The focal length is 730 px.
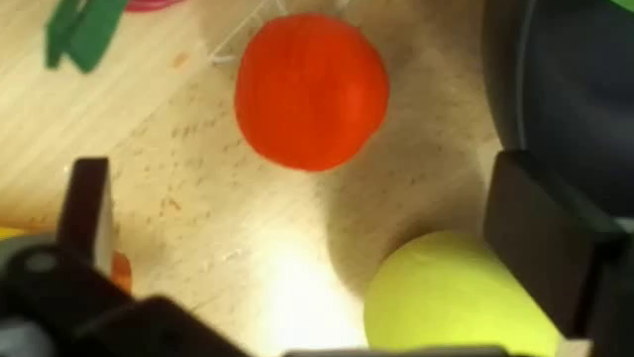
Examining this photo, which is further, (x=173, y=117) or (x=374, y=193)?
(x=374, y=193)

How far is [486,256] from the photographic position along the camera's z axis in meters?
0.239

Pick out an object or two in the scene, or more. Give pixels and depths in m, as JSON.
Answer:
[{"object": "small red fruit", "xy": [311, 93], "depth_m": 0.177}, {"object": "yellow round fruit", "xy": [446, 299], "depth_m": 0.228}]

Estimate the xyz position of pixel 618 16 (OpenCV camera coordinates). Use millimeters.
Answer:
(95, -52, 252)

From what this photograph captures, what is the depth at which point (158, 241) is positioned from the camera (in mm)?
247

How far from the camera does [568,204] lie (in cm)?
13.9

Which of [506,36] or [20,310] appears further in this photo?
[506,36]

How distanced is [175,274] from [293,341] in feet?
0.178

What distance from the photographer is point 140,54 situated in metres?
0.221

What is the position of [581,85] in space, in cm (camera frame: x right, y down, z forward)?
(8.6, -3.1, 25.6)

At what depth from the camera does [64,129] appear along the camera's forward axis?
0.735 ft

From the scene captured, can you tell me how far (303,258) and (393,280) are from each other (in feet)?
0.124

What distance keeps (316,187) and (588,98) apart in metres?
0.094

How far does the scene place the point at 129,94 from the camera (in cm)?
22.5

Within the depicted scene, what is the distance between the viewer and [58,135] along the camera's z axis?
0.736 feet

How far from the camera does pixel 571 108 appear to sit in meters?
0.256

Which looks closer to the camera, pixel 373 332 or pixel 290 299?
pixel 373 332

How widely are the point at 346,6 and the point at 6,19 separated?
10.5 cm
